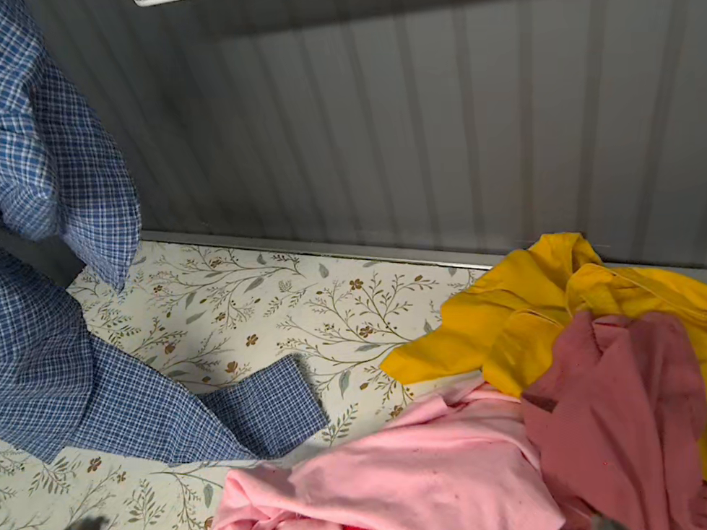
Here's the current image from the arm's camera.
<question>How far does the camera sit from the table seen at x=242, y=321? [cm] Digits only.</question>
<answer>62.9</answer>
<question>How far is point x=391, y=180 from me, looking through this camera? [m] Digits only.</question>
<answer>0.601</answer>
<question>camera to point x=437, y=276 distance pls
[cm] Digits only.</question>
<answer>59.2</answer>
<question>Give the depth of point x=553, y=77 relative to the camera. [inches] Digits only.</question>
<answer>17.7</answer>
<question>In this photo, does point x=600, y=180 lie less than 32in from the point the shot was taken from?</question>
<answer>yep</answer>
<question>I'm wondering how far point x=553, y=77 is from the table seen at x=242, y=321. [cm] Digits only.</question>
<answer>43.9</answer>
